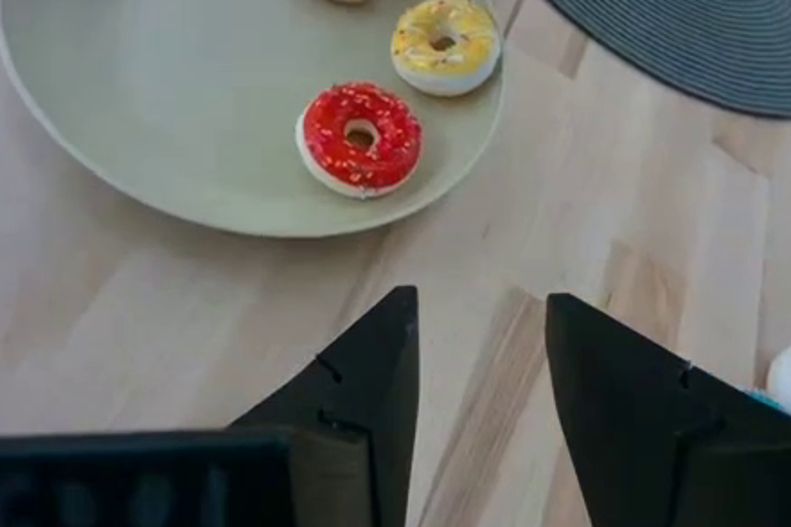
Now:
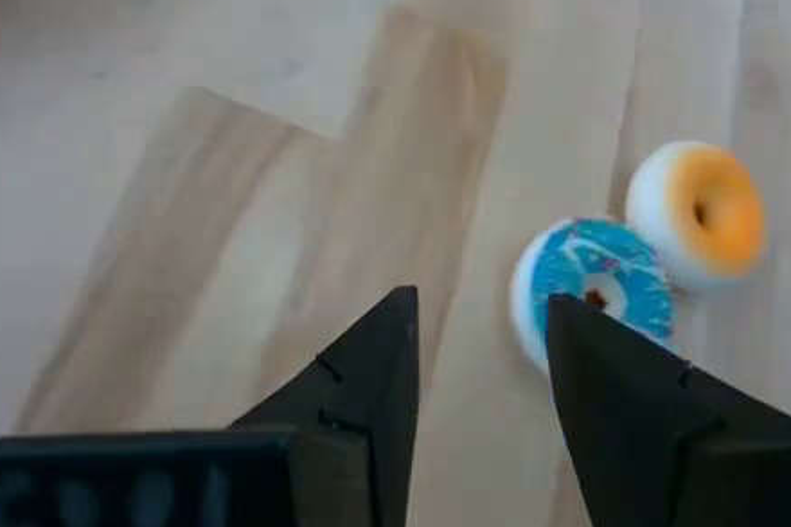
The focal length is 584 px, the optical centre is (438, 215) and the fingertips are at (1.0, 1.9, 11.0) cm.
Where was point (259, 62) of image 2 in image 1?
[545, 272]
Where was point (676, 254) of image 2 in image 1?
out of view
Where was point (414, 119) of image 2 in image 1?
[632, 314]
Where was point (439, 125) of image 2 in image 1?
[647, 318]
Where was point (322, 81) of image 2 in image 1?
[580, 286]
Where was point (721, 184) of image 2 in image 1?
out of view
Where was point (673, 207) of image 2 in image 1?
out of view
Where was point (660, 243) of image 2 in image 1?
out of view
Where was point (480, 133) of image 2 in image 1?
[671, 325]
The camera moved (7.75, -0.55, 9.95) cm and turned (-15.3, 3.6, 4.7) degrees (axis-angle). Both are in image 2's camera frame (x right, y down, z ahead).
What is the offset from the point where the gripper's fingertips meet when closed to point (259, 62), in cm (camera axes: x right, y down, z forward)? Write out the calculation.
Same point in image 1: (545, 272)
Lens distortion: small
Without the rotation = (545, 272) rotated by (15.3, -3.6, -4.7) degrees = (506, 108)
Shift in x = 506 − 259 = 247 px
Pixels from centre = 506 − 438 = 68 px
Depth = (focal length × move right − pixels from centre × move ahead) ÷ shift = (584 × 7.75 − 68 × 9.95) ÷ 247 = (4526 − 676.6) ÷ 247 = 3849.4 ÷ 247 = 15.6 cm
Right of the camera = (x − centre x) × depth ÷ focal length = (259 − 438) × 15.6 ÷ 584 = -4.8 cm
Down from the camera = (y − centre y) × depth ÷ focal length = (62 − 215) × 15.6 ÷ 584 = -4.1 cm
Offset = (right, down, depth) − fingertips = (-4.8, -4.1, 15.6) − (1.0, 1.9, 11.0) = (-5.8, -6.0, 4.6) cm
Between the fingers? no
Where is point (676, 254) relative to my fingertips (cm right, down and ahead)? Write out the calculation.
Same point in image 1: out of view, so can't triangulate
Depth by eye ≈ 17.3 cm
Right of the camera = (x − centre x) × depth ÷ focal length = (676 − 438) × 17.3 ÷ 584 = 7.1 cm
Down from the camera = (y − centre y) × depth ÷ focal length = (254 − 215) × 17.3 ÷ 584 = 1.2 cm
Offset = (right, down, depth) − fingertips = (7.1, 1.2, 17.3) − (1.0, 1.9, 11.0) = (6.1, -0.7, 6.3) cm
Between the fingers? no
